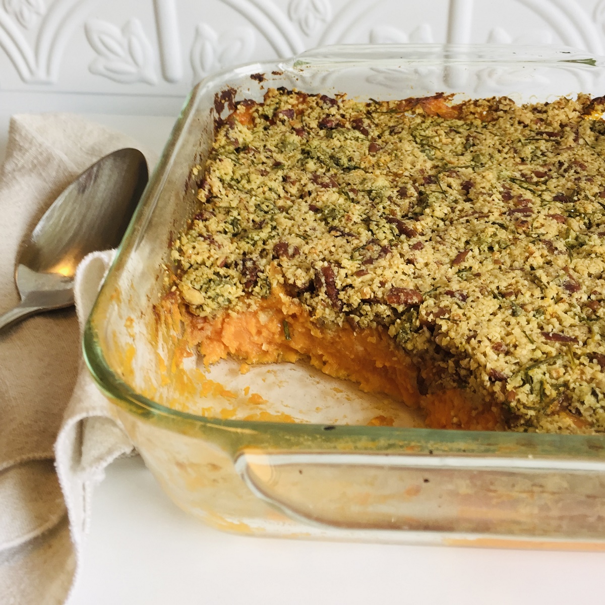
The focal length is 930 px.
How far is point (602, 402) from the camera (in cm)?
31.6
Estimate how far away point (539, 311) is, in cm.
34.1
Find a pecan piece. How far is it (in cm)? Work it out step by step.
Location: (329, 286)
Opposite edges: (321, 267), (339, 310)
Span in the image = √((339 − 321)² + (310 − 267)²) = 47 px
Actual span ≈ 1.8 cm
Distance = focal length × actual span / span in the image = 930 × 1.8 / 47 = 35.6 cm
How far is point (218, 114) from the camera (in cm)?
42.4
